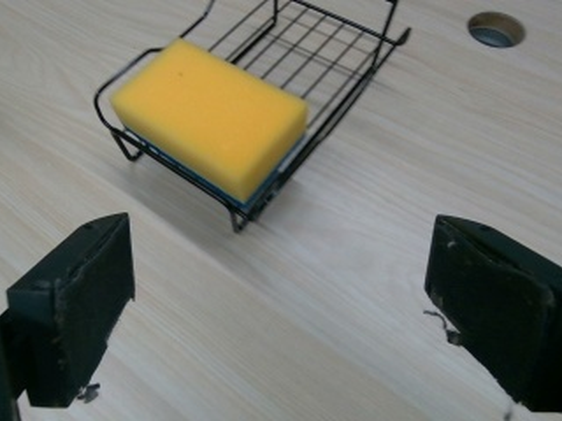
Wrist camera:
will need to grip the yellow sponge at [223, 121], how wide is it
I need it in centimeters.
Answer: 7.2 centimeters
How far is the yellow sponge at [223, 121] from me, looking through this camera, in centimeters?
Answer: 23.1 centimeters
